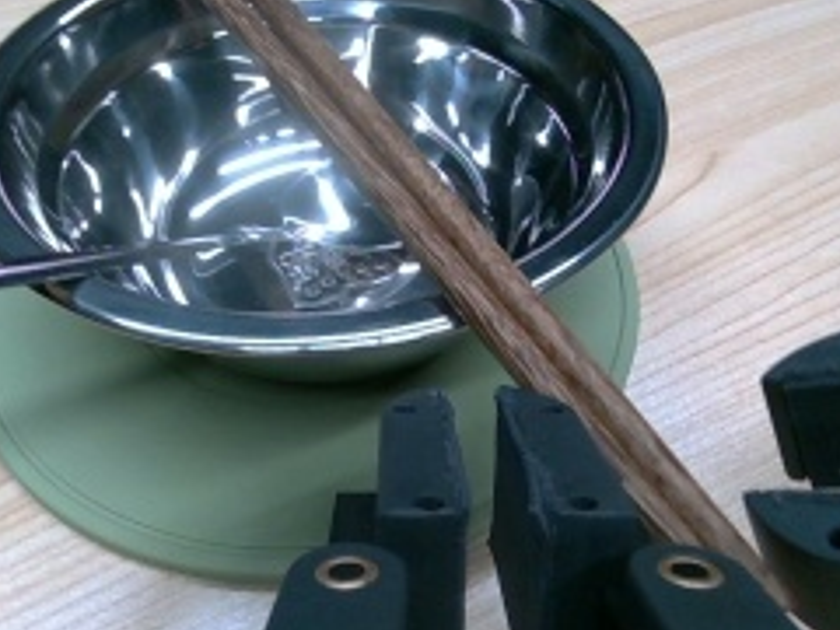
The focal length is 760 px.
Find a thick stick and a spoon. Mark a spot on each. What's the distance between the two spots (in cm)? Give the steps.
Thick stick: at (495, 299), depth ≈ 10.3 cm
Spoon: at (320, 267), depth ≈ 18.0 cm
Gap across the image ≈ 3.7 cm
Depth gap = 18.0 − 10.3 = 7.7 cm
Distance = √(gap across the image² + depth gap²) = √(3.7² + 7.7²) = 8.5 cm
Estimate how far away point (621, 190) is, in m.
0.132
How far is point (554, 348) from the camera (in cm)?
9.4
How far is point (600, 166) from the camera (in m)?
0.147
